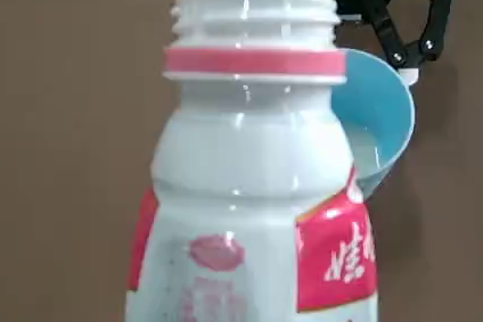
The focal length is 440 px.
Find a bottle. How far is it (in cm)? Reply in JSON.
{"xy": [251, 303], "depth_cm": 8.3}
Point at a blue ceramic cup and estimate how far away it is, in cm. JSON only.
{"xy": [373, 106], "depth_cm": 24.3}
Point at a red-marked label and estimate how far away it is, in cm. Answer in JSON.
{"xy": [334, 242], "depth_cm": 8.8}
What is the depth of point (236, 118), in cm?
8.7
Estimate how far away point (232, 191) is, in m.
0.084
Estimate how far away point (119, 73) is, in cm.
33.6
